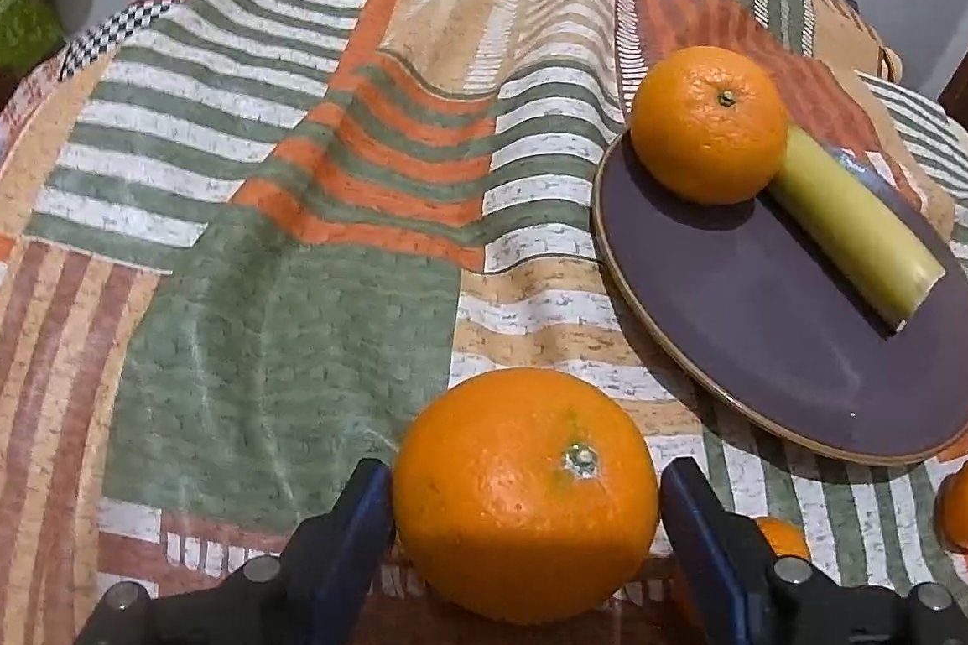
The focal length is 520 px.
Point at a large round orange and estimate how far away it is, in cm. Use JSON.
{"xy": [523, 495], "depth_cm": 8.8}
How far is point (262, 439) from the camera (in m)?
0.13
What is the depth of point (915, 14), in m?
1.25
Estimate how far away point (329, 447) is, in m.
0.13
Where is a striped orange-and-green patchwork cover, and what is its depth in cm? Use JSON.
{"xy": [294, 263], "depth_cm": 16.2}
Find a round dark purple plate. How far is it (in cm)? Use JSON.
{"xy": [789, 331], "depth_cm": 17.7}
